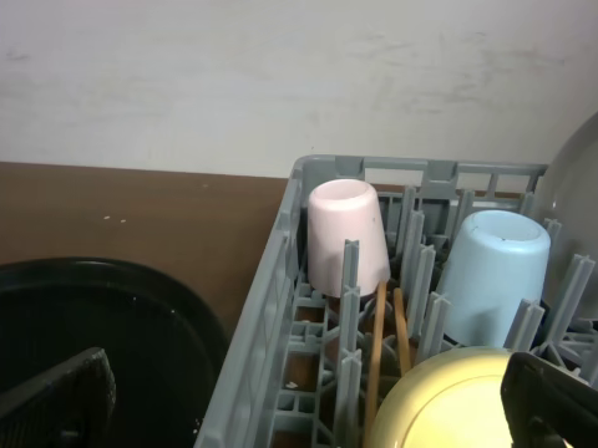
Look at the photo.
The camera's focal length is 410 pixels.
> point (11, 420) further from lens than point (579, 74)
no
> point (28, 144) further from lens than point (211, 273)
yes
> point (11, 29) further from lens than point (307, 375)
yes
> Could you estimate how far point (46, 317) is from the camera? Measure in centimeters.
about 35.4 centimeters
